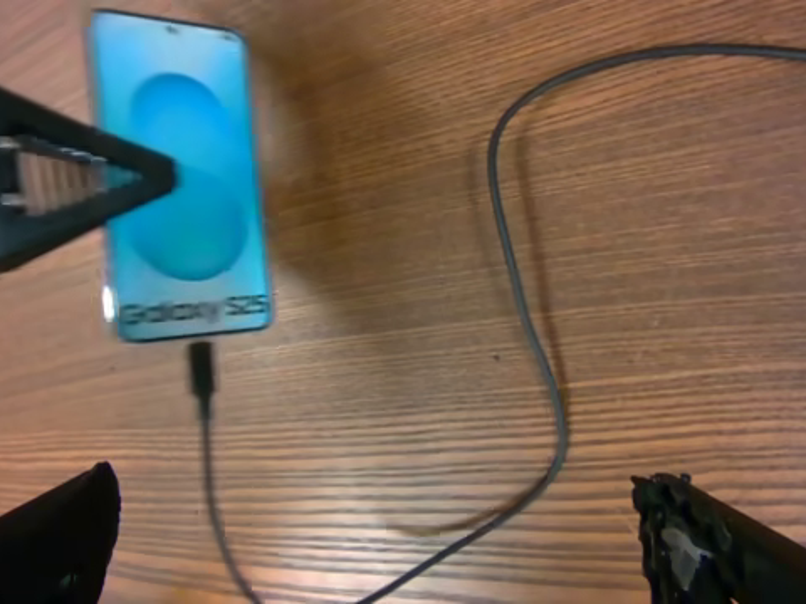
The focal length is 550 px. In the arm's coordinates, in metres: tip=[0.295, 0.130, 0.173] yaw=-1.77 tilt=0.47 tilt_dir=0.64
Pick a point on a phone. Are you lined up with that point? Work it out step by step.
Phone: at (187, 287)
Going straight down, the gripper lands at: (518, 329)
Gap right in the image ≈ -0.132 m
Gap up in the image ≈ 0.022 m
Image right, in the arm's axes = (cos(yaw), sin(yaw)) = (cos(-1.77), sin(-1.77)) = (-0.198, -0.980)
Image up, in the arm's axes = (-sin(yaw), cos(yaw)) = (0.980, -0.198)
Move = gap right × image right + gap up × image up = -0.132 × (-0.198, -0.980) + 0.022 × (0.980, -0.198) = (0.048, 0.125) m
Goal = tip + move = (0.295, 0.130) + (0.048, 0.125) = (0.343, 0.255) m
Length of the move = √(0.048² + 0.125²) = 0.134 m
Lined up (within 0.02 m)? 0.134 ≥ 0.02, so no
